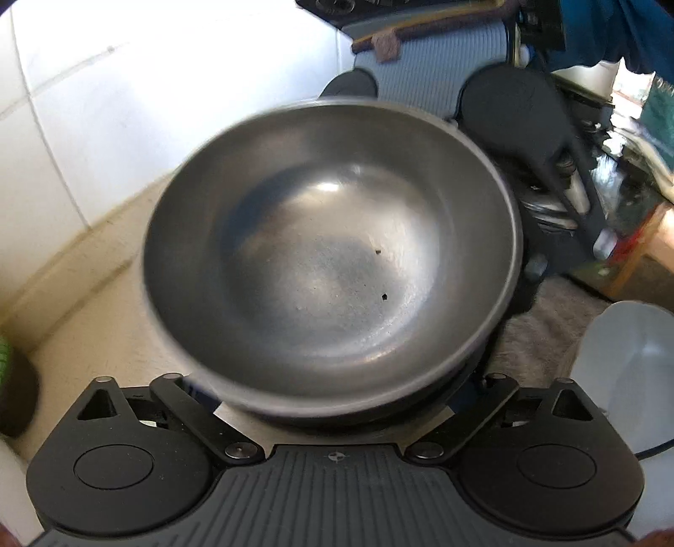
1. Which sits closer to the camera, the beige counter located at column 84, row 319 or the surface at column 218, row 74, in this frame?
Checking the beige counter located at column 84, row 319 against the surface at column 218, row 74, the one with less depth is the beige counter located at column 84, row 319.
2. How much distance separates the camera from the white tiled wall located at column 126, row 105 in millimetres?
The photo places the white tiled wall located at column 126, row 105 at a depth of 207 mm.
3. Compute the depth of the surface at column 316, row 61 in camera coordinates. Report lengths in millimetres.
The scene depth at the surface at column 316, row 61 is 358 mm.
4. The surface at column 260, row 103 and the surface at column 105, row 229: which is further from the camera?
In terms of distance to the camera, between the surface at column 260, row 103 and the surface at column 105, row 229 the larger belongs to the surface at column 260, row 103.
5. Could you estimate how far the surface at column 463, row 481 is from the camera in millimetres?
The estimated depth of the surface at column 463, row 481 from the camera is 48 mm.
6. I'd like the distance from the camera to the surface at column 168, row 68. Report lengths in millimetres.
From where the picture was taken, the surface at column 168, row 68 is about 220 mm away.
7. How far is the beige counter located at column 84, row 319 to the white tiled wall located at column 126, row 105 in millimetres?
The segment joining the beige counter located at column 84, row 319 and the white tiled wall located at column 126, row 105 has a length of 197 mm.
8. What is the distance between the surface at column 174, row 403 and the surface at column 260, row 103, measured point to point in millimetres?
The surface at column 174, row 403 and the surface at column 260, row 103 are 364 mm apart.
